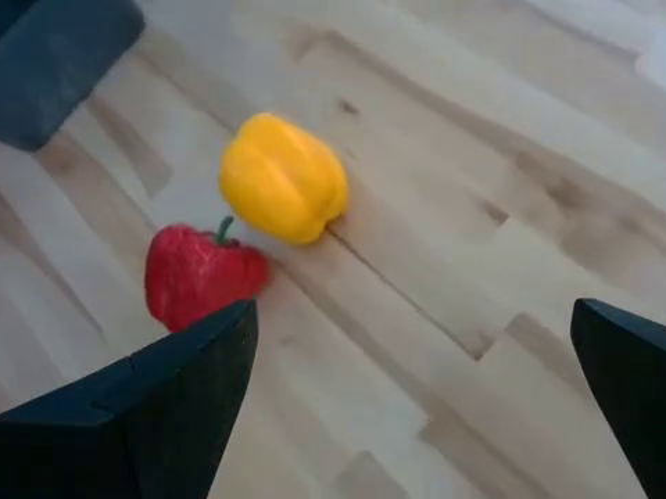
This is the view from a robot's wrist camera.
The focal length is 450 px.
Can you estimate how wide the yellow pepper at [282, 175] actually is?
8.1 cm
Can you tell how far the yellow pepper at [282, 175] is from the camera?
27.6 cm
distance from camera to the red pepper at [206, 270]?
28.0 cm
